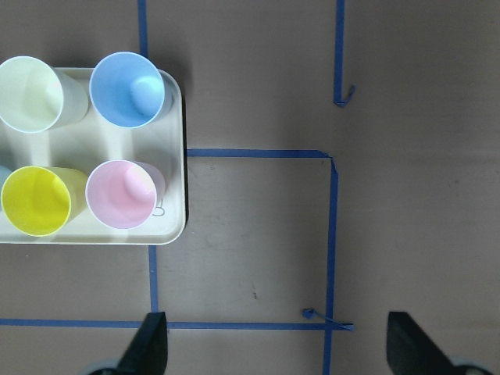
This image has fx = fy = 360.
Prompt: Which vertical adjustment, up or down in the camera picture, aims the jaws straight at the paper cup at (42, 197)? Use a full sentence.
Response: To point right at the paper cup at (42, 197), the image-frame shift for the gripper is up.

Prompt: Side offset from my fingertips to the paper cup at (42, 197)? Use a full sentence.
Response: The side offset from the fingertips to the paper cup at (42, 197) works out to 0.271 meters left.

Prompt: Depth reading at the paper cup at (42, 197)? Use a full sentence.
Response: The paper cup at (42, 197) appears at a camera distance of 0.443 meters.

